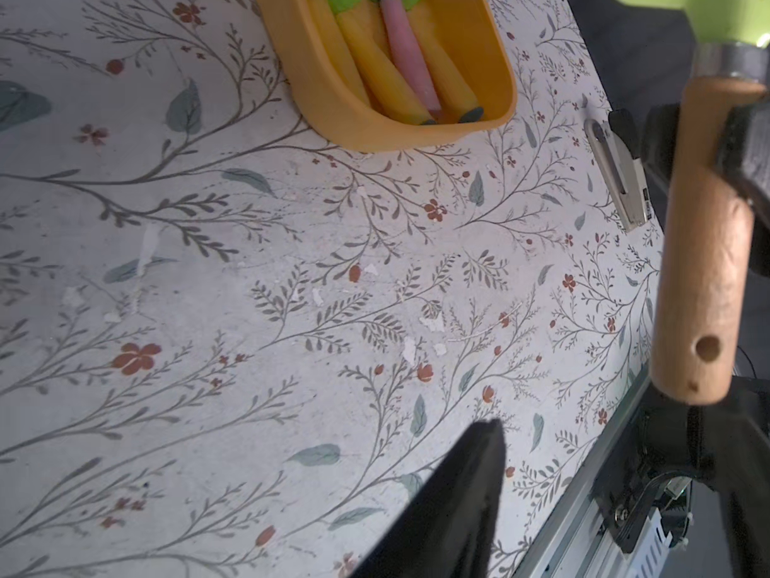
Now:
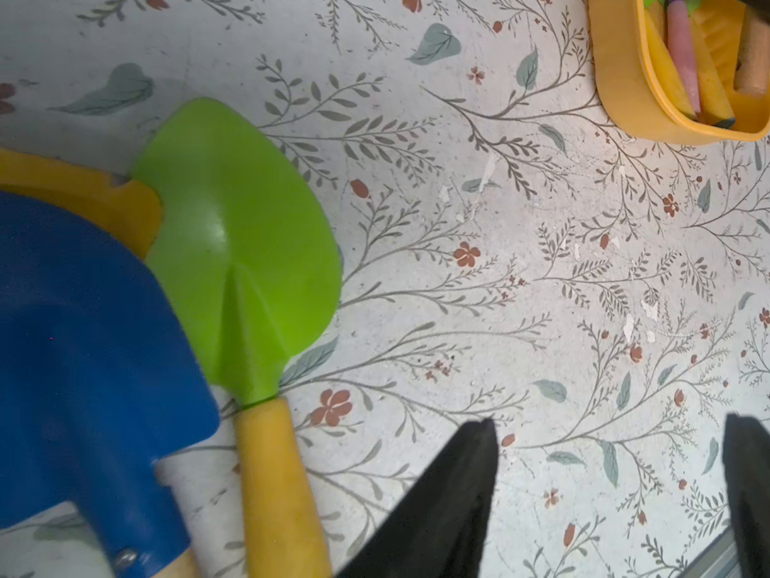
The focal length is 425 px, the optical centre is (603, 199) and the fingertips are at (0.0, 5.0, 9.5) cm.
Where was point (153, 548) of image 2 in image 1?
out of view
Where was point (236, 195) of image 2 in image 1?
out of view
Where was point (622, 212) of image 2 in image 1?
[373, 235]
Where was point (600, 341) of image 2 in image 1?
[374, 379]
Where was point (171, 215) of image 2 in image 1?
out of view
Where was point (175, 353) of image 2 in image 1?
out of view
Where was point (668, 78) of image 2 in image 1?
[387, 83]
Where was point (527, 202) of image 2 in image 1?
[225, 266]
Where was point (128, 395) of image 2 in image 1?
out of view
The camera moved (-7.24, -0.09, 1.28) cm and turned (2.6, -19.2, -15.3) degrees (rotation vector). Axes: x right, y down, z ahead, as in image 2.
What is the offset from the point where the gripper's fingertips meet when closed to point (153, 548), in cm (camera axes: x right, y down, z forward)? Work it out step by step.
Same point in image 1: out of view, so can't triangulate
Estimated depth ≈ 14.4 cm
Right of the camera ≈ -15.3 cm
Down from the camera ≈ 11.1 cm
Offset = (right, down, depth) - fingertips = (-15.3, 11.1, 14.4) - (0.0, 5.0, 9.5) = (-15.3, 6.1, 4.9) cm
Would closing now pinch that exact spot? no
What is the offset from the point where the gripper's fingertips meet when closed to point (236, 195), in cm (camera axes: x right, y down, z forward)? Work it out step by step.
Same point in image 1: out of view, so can't triangulate
Estimated depth ≈ 16.8 cm
Right of the camera = (x - centre x) * depth / focal length = (236 - 603) * 16.8 / 425 = -14.5 cm
Down from the camera = (y - centre y) * depth / focal length = (195 - 199) * 16.8 / 425 = -0.2 cm
Offset = (right, down, depth) - fingertips = (-14.5, -0.2, 16.8) - (0.0, 5.0, 9.5) = (-14.5, -5.2, 7.3) cm
Would closing now pinch that exact spot? no
